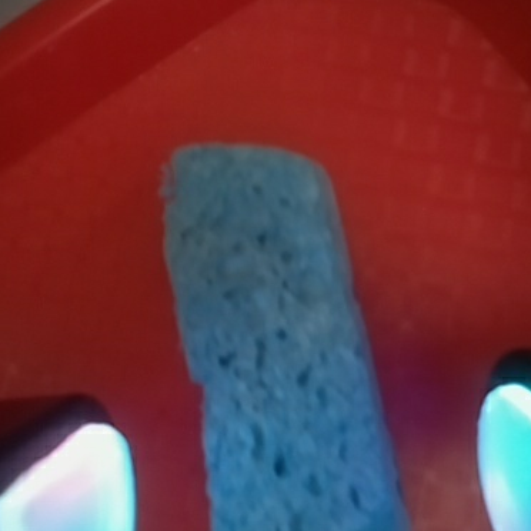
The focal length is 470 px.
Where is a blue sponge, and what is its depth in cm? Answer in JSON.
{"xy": [304, 493], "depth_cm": 6.8}
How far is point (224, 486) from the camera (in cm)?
6.8
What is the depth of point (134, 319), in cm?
9.2
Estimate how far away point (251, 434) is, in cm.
6.9
